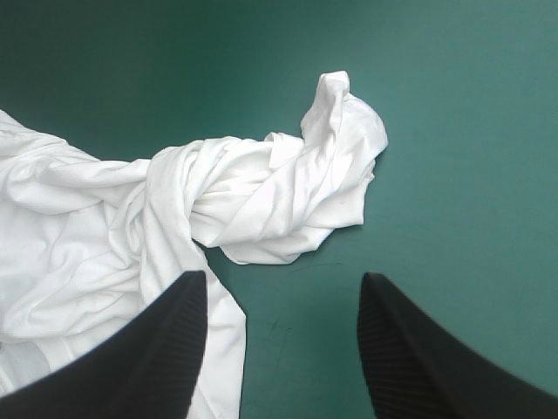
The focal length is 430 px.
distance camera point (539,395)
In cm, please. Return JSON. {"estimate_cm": 6.6}
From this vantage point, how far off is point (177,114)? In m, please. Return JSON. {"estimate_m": 0.440}
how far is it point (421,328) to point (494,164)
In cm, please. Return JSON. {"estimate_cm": 34.3}
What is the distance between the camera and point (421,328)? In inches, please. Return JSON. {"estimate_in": 3.5}
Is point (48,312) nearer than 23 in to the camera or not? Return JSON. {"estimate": true}
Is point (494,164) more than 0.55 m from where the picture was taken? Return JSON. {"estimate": false}
